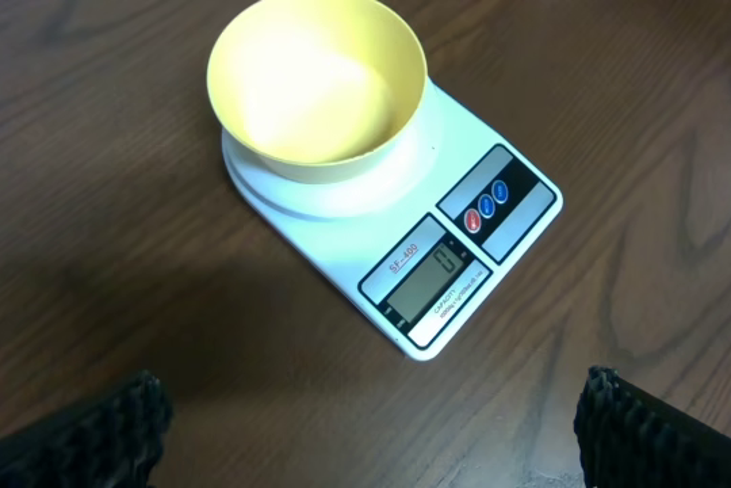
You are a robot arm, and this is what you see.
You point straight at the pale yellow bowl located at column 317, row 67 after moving 0.039 metres left and 0.050 metres up.
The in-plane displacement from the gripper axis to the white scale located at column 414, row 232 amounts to 0.024 metres right and 0.042 metres down.
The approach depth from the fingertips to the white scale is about 0.179 metres.
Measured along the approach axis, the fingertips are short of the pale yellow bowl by 0.239 metres.
